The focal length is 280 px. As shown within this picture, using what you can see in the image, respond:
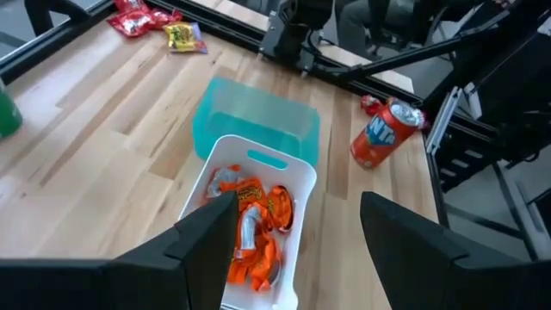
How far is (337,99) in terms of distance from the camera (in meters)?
0.629

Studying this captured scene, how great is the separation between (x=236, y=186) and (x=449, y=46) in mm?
495

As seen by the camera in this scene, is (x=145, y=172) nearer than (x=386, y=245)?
No

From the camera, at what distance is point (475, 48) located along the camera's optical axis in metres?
0.540

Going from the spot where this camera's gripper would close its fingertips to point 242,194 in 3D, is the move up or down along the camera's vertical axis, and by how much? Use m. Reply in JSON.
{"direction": "down", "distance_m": 0.031}

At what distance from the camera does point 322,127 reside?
558 mm

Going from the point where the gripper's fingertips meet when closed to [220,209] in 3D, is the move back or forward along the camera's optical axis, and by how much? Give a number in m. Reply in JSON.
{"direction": "back", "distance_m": 0.024}

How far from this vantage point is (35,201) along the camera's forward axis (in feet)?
1.058

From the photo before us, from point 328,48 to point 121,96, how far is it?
521 millimetres

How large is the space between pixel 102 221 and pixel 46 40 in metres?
0.340

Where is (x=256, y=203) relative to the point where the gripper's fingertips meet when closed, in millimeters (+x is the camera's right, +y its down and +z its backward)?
(-38, 42, -260)

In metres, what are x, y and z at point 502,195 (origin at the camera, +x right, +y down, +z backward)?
(1.716, 0.293, -2.104)

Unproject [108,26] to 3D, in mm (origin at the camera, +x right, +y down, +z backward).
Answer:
(-330, -256, -539)

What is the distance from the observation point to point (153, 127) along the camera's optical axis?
0.435 metres

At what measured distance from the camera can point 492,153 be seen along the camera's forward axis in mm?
708

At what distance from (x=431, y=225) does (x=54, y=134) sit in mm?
461

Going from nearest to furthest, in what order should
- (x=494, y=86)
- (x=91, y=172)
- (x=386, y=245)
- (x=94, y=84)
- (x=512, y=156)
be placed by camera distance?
(x=386, y=245)
(x=91, y=172)
(x=94, y=84)
(x=512, y=156)
(x=494, y=86)

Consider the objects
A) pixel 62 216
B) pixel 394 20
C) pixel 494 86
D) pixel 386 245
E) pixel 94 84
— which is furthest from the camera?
pixel 494 86

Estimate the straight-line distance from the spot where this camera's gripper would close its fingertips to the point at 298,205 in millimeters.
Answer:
290

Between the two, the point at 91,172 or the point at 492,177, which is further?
the point at 492,177

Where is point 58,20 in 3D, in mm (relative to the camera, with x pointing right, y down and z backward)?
(-389, -245, -492)

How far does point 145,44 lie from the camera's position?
0.541m

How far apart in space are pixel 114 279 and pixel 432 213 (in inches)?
22.63

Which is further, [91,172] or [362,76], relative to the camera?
[362,76]

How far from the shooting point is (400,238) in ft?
0.260

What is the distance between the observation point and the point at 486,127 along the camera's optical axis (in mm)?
722

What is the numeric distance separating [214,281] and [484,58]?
669mm
